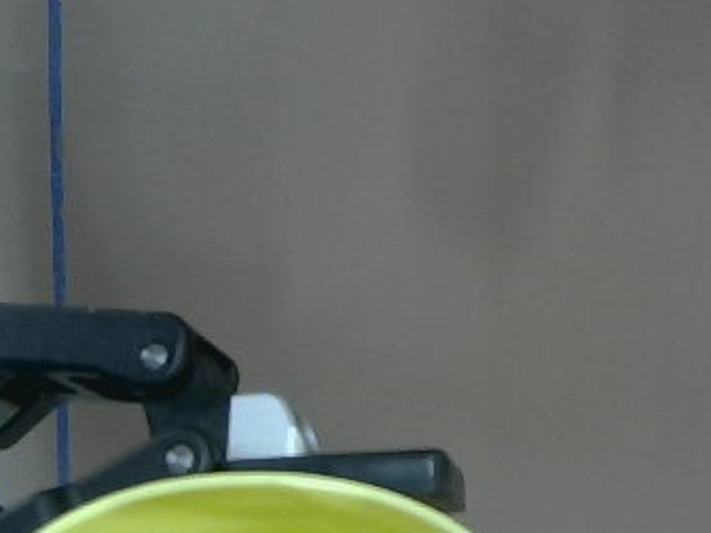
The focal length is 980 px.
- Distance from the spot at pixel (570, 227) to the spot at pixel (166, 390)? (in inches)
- approx. 7.7in
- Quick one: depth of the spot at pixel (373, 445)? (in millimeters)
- approx. 420mm
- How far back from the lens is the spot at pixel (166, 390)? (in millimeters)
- approx. 194mm
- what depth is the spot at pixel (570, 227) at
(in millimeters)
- approx. 349mm
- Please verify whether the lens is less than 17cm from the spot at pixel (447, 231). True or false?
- false
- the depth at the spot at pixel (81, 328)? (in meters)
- approx. 0.199m
